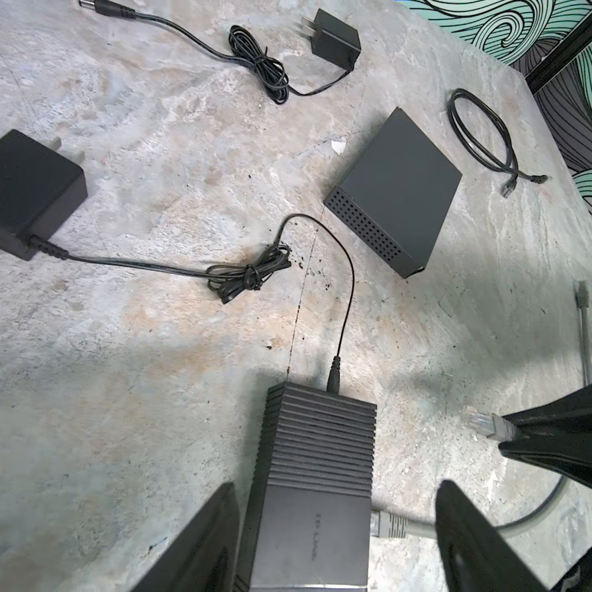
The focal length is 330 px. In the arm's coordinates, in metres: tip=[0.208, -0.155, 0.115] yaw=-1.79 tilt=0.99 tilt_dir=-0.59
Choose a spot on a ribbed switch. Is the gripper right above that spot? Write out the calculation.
Ribbed switch: at (314, 462)
Spot straight below the gripper: (236, 483)
Error right in the picture ≈ 0.037 m
Error up in the picture ≈ 0.010 m
Picture right, in the arm's axes = (cos(yaw), sin(yaw)) = (cos(-1.79), sin(-1.79)) = (-0.217, -0.976)
Picture up, in the arm's axes = (-sin(yaw), cos(yaw)) = (0.976, -0.217)
Move = error right × picture right + error up × picture up = 0.037 × (-0.217, -0.976) + 0.010 × (0.976, -0.217) = (0.002, -0.038) m
Goal = tip + move = (0.208, -0.155) + (0.002, -0.038) = (0.210, -0.193) m
Distance to move = √(0.002² + (-0.038)²) = 0.038 m
Lined up (within 0.02 m)? 0.038 ≥ 0.02, so no
